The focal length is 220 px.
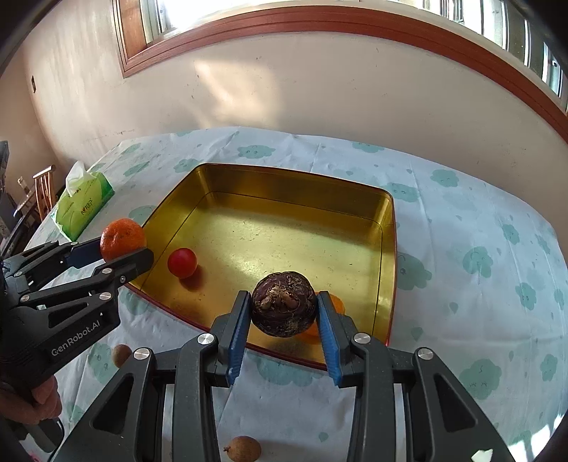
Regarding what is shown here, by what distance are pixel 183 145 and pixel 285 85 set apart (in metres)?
0.273

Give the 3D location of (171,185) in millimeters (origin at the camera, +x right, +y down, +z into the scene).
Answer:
(-180, -91, 314)

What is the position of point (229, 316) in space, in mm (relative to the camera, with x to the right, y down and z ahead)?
(-25, 34, 94)

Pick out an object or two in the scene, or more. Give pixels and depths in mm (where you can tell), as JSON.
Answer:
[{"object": "small red fruit", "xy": [181, 262], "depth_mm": 195}, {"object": "brown fruit", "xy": [243, 448]}, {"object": "dark purple wrinkled fruit", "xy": [284, 304], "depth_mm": 106}]

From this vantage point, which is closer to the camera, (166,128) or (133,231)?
(133,231)

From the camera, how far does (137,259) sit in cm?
13.3

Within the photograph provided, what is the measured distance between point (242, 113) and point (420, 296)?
0.579 m

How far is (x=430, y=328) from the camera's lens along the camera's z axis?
0.158 meters

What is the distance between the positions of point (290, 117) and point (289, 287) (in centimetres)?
49.8

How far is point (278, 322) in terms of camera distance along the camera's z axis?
0.350ft

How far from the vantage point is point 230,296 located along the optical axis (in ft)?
0.645

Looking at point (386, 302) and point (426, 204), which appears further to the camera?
point (426, 204)

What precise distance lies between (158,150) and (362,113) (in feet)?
1.546

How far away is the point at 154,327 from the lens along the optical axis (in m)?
0.176

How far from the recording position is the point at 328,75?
36.8 cm

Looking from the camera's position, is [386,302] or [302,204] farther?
[302,204]

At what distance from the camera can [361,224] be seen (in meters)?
0.241

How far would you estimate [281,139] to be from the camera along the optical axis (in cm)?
37.3
